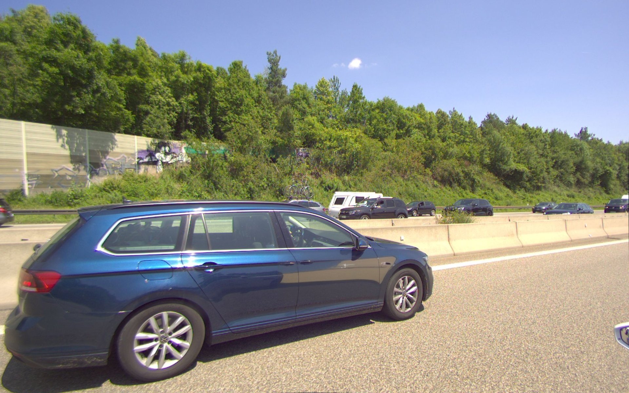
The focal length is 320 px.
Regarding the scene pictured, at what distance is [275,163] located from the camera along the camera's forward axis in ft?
119

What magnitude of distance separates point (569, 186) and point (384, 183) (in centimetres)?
5982

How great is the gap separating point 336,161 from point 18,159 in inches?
1244

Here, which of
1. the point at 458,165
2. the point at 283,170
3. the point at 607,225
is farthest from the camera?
the point at 458,165

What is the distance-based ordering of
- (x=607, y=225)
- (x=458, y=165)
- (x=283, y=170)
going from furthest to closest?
1. (x=458, y=165)
2. (x=283, y=170)
3. (x=607, y=225)

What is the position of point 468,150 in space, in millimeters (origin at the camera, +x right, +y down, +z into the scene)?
(26868, -8188, 57204)

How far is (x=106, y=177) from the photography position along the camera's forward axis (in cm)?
2667

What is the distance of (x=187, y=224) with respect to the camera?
310cm

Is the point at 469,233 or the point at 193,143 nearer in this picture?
the point at 469,233

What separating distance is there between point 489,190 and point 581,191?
41938 millimetres

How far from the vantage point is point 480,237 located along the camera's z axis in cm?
969

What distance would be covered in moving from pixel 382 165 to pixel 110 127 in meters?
32.1

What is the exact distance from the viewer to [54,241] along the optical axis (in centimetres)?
248

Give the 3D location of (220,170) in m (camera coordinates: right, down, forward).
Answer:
(-9.22, -2.62, 30.78)

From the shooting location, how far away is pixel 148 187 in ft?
90.4

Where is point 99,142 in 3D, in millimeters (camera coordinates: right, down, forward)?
(-18315, -4564, 27109)

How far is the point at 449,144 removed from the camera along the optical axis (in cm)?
5488

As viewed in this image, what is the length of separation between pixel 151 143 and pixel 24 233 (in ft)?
105

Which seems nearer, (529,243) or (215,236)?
(215,236)

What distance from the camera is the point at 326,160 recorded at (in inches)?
1698

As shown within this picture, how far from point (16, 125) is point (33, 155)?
211 cm

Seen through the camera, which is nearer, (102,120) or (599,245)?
(599,245)

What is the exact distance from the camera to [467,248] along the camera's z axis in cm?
909
